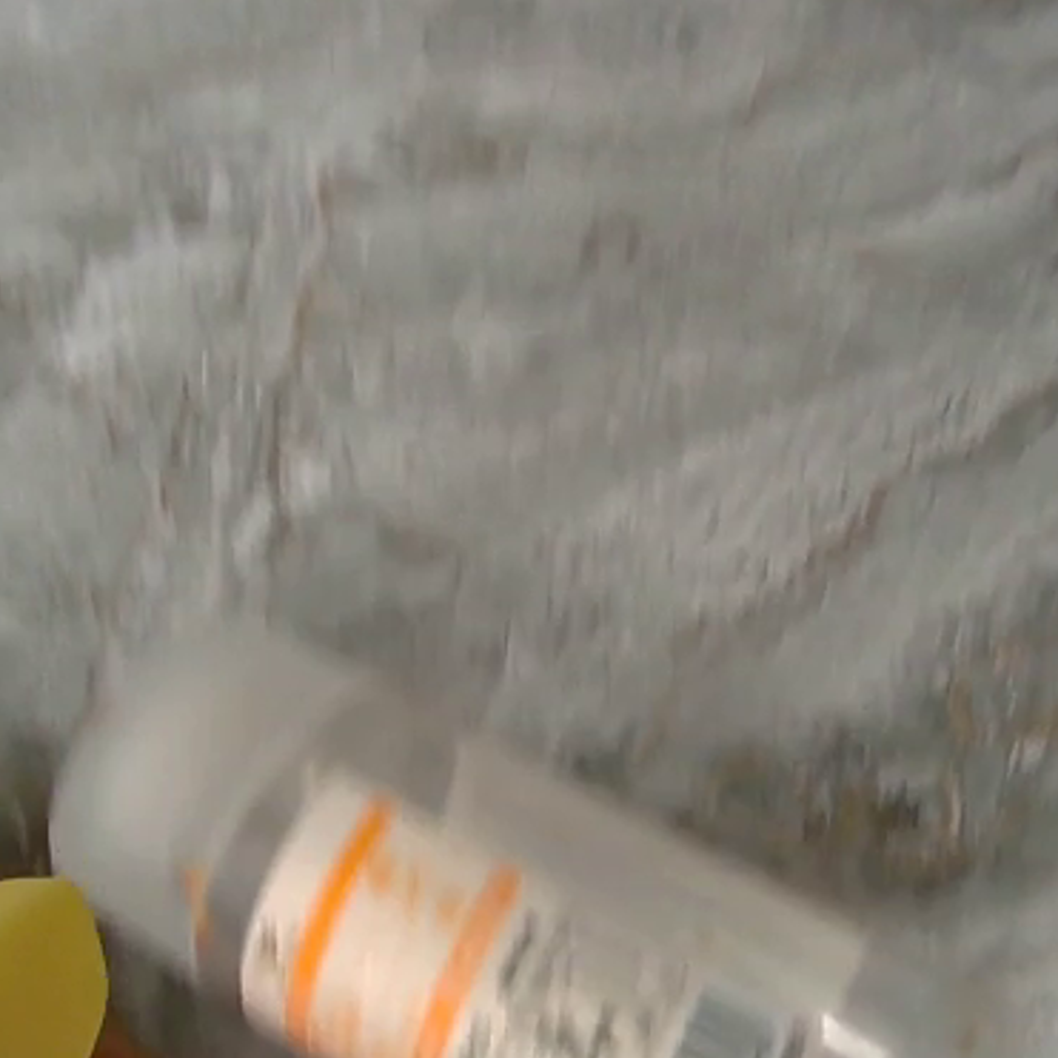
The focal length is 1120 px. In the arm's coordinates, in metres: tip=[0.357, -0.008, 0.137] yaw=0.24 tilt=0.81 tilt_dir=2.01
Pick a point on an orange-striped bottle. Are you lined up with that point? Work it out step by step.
Orange-striped bottle: at (489, 956)
Going straight down, the gripper lands at: (780, 907)
Error right in the image ≈ -0.035 m
Error up in the image ≈ -0.005 m
Image right, in the arm's axes = (cos(yaw), sin(yaw)) = (cos(0.24), sin(0.24)) = (0.971, 0.238)
Image up, in the arm's axes = (-sin(yaw), cos(yaw)) = (-0.238, 0.971)
Move = error right × image right + error up × image up = -0.035 × (0.971, 0.238) + (-0.005) × (-0.238, 0.971) = (-0.033, -0.013) m
Goal = tip + move = (0.357, -0.008) + (-0.033, -0.013) = (0.324, -0.021) m
Length of the move = √((-0.033)² + (-0.013)²) = 0.035 m
Lined up (within 0.02 m)? 0.035 ≥ 0.02, so no
